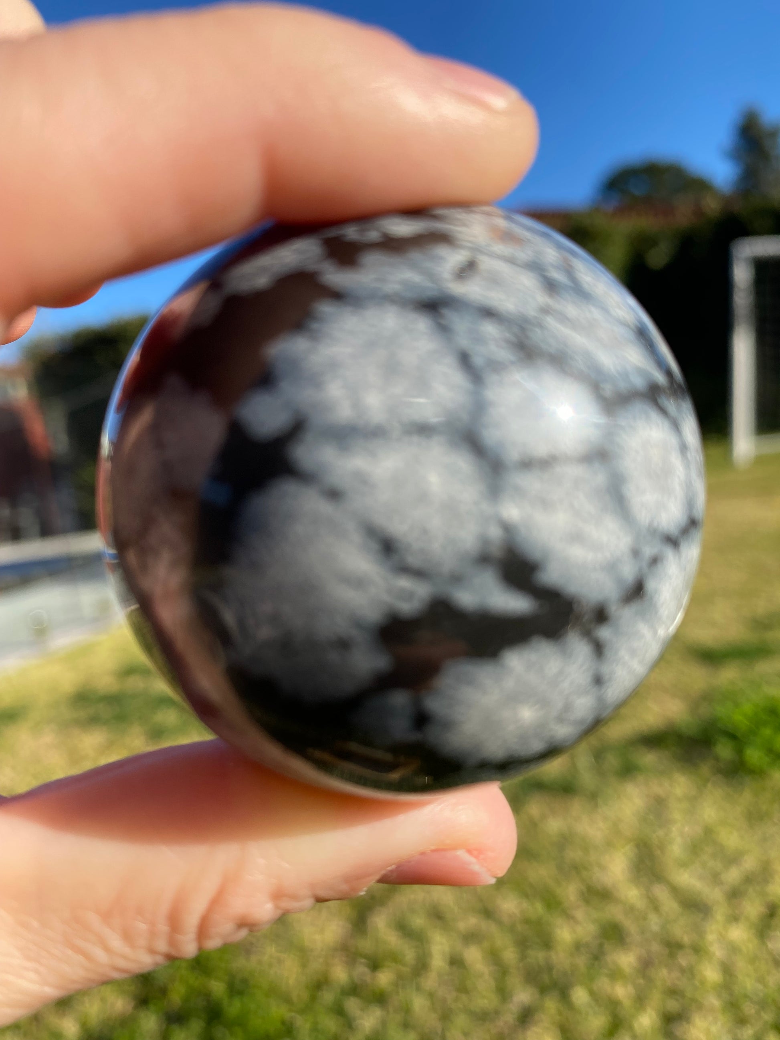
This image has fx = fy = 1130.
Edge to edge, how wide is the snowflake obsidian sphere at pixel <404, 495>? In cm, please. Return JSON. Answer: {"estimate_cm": 5.5}
